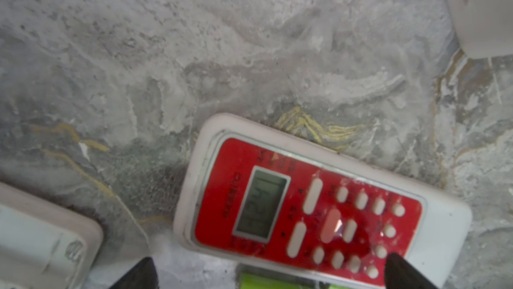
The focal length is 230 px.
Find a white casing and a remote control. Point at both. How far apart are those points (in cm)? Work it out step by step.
White casing: pixel (8, 245), depth ≈ 9.3 cm
Remote control: pixel (321, 210), depth ≈ 9.6 cm
Difference in the image plane ≈ 12.8 cm
Depth difference = 9.6 - 9.3 = 0.3 cm
Total distance = √(difference in the image plane² + depth difference²) = √(12.8² + 0.3²) = 12.8 cm
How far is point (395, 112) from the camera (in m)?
0.112
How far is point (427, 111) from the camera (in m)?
0.115
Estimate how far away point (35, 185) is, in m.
0.095
